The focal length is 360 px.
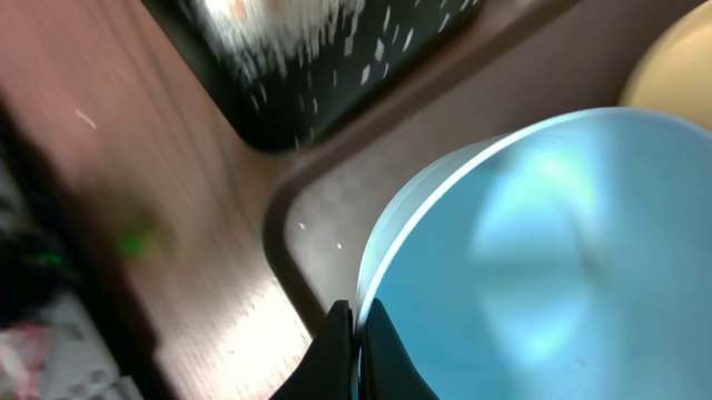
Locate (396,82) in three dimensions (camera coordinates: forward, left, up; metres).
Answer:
(0.240, -0.029, 0.077)

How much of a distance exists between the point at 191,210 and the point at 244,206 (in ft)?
0.14

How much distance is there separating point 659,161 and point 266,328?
9.40 inches

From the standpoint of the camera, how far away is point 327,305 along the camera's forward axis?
24.8 centimetres

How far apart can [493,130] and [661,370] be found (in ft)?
0.50

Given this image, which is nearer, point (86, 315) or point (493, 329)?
point (493, 329)

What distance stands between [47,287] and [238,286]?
0.14 m

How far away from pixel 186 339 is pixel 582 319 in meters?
0.26

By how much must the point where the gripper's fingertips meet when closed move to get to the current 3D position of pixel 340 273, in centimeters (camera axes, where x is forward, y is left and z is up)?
(15.2, 0.8, -1.7)

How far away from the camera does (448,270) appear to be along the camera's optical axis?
0.401 ft

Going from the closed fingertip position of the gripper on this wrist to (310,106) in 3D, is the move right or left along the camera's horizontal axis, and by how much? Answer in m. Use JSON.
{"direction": "left", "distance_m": 0.029}

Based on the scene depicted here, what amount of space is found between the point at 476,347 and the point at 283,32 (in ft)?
0.77

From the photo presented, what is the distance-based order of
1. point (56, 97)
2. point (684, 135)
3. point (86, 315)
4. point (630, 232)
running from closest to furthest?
point (684, 135)
point (630, 232)
point (86, 315)
point (56, 97)

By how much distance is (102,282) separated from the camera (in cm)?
28.5

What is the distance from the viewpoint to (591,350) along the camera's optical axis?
0.12m

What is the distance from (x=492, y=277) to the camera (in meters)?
0.12

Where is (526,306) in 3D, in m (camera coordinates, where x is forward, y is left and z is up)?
(0.124, -0.060, -0.037)

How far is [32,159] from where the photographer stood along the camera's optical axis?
0.30 m

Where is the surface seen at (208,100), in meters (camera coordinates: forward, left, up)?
(0.269, 0.108, 0.073)

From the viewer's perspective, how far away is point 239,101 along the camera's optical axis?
0.26 metres

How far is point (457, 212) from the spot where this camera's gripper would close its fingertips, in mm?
50

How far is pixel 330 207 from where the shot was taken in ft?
0.81

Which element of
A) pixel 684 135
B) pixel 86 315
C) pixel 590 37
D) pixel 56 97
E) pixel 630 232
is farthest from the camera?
pixel 56 97

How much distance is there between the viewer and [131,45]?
28.4 cm

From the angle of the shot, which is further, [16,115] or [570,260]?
[16,115]

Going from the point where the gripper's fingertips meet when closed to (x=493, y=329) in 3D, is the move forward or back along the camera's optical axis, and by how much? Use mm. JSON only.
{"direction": "forward", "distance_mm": 31}

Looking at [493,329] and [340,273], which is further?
[340,273]
